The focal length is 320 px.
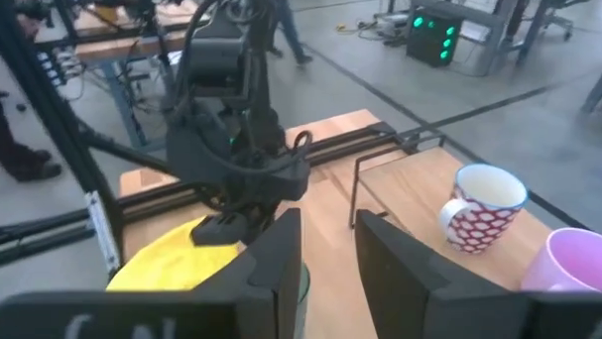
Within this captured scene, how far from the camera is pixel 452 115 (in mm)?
2881

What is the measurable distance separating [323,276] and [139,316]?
0.60m

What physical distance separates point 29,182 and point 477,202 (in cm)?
282.0

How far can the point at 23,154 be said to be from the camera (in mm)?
2183

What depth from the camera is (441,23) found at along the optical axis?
355.8cm

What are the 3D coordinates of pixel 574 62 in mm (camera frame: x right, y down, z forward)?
(3073, -1196, 3560)

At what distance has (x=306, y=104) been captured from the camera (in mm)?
3119

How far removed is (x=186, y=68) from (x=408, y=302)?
1.082 ft

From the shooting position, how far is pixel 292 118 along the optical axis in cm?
291.6

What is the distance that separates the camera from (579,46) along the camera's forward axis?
3801 mm

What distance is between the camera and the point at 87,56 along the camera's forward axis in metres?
1.75

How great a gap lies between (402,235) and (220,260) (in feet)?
1.86

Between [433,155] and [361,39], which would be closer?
[433,155]

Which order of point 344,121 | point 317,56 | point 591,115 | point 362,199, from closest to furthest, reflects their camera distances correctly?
1. point 362,199
2. point 344,121
3. point 591,115
4. point 317,56

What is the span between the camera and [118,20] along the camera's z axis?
6.432ft

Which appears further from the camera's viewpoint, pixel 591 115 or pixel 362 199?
pixel 591 115

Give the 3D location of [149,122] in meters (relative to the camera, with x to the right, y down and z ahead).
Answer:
(-1.156, -0.359, 2.460)

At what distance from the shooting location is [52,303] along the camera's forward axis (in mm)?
34

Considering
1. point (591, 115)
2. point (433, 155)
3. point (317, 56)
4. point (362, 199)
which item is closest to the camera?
point (433, 155)

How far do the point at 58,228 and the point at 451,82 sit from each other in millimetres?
3610

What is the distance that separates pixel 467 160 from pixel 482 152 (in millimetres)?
186

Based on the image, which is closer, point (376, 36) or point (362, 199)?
point (362, 199)

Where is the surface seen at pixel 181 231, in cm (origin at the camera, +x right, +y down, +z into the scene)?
(-23.8, 12.4, 64.6)
